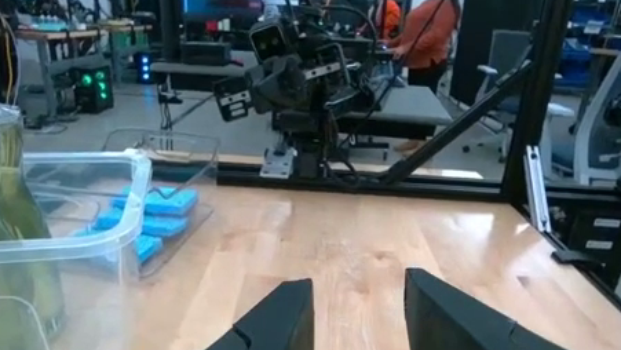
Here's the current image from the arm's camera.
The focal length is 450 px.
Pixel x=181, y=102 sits 1.3 metres from the camera.
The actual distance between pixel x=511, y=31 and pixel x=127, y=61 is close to 4.3 metres.
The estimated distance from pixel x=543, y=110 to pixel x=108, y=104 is 5.2 metres.
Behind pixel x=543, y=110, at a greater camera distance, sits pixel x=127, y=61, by 4.8 metres.
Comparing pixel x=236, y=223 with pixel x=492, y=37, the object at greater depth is pixel x=492, y=37.
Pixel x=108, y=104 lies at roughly 5.1 metres from the camera.
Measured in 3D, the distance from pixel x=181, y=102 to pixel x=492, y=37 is 3.6 metres.
